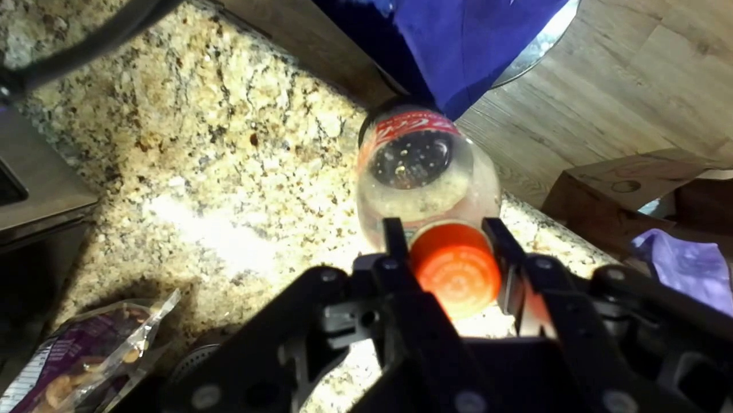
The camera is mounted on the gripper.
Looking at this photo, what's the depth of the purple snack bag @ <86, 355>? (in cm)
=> Somewhere near 32.9 cm.
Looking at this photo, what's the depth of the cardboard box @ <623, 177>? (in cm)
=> Somewhere near 98.1 cm.
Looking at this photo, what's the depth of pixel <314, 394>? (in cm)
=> Somewhere near 41.6 cm.
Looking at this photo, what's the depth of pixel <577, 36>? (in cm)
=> Somewhere near 111.2 cm.
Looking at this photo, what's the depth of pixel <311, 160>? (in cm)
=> Somewhere near 36.0 cm.
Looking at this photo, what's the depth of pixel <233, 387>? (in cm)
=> Somewhere near 8.1 cm.
